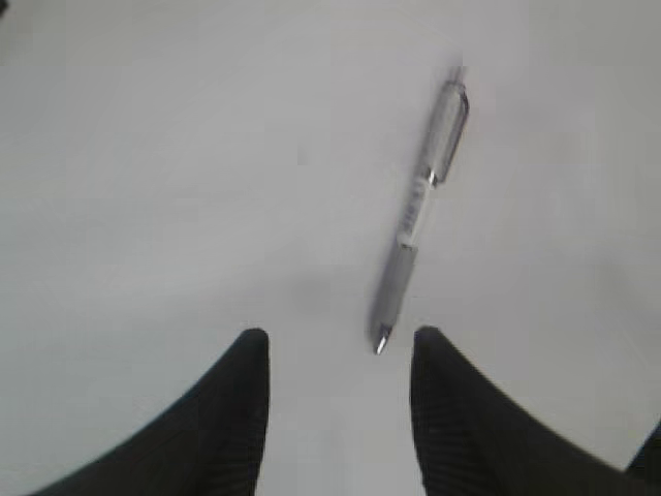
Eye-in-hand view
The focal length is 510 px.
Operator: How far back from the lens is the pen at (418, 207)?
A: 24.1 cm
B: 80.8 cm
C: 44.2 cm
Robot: A
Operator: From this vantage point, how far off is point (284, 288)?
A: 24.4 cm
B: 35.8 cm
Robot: A
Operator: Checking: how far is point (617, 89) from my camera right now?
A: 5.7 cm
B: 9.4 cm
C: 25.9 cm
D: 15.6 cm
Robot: C
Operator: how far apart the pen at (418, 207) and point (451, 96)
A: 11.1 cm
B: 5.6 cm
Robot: B
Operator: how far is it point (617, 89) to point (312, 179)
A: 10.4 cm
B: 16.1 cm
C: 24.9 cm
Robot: B
